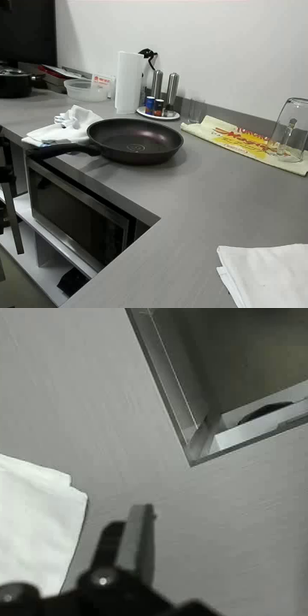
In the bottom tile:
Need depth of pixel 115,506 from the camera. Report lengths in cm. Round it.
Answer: It's 65 cm away.
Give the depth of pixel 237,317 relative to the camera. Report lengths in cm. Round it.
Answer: It's 147 cm away.
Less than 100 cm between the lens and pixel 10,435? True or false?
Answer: True
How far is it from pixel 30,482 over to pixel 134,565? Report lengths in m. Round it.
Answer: It comes to 0.55 m.
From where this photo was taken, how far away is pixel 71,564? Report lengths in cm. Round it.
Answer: Roughly 67 cm from the viewpoint.
